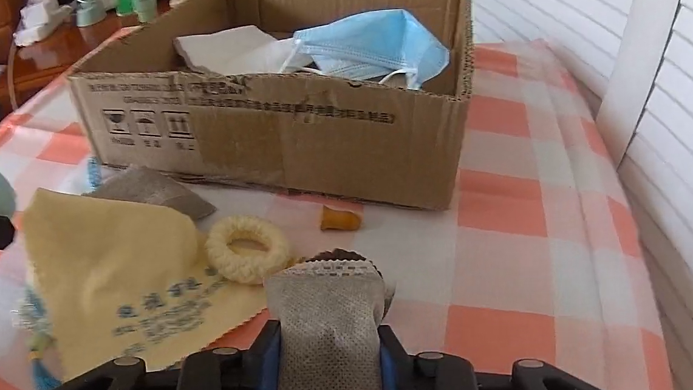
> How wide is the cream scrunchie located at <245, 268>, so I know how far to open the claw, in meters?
0.045 m
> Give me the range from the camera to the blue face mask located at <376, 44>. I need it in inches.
13.5 in
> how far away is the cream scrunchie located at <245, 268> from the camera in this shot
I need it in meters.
0.222 m
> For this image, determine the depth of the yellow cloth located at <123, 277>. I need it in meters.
0.211 m
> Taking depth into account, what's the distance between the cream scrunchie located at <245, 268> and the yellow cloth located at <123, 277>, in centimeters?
6.3 cm
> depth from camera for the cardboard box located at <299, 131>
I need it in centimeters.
24.2 cm
